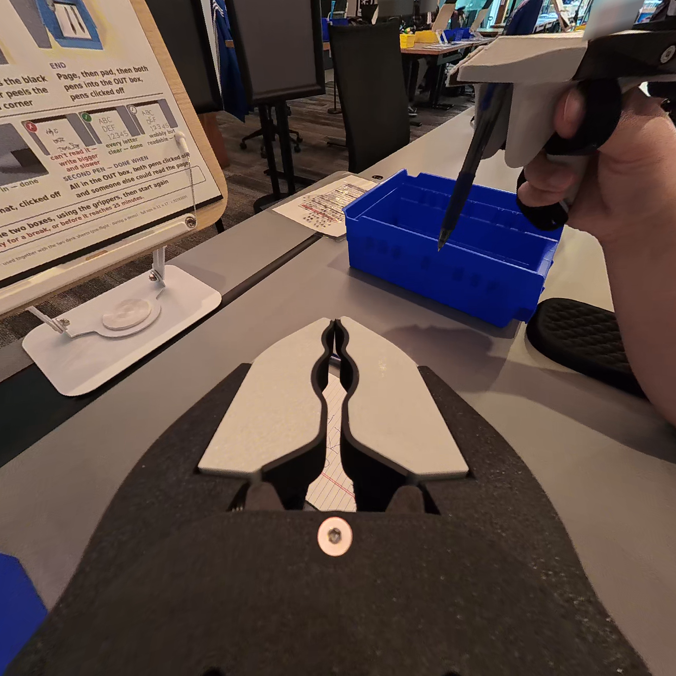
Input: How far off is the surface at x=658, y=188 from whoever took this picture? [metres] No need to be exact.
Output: 0.18
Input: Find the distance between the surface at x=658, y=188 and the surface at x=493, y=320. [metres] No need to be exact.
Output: 0.24
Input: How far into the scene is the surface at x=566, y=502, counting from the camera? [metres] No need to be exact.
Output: 0.26
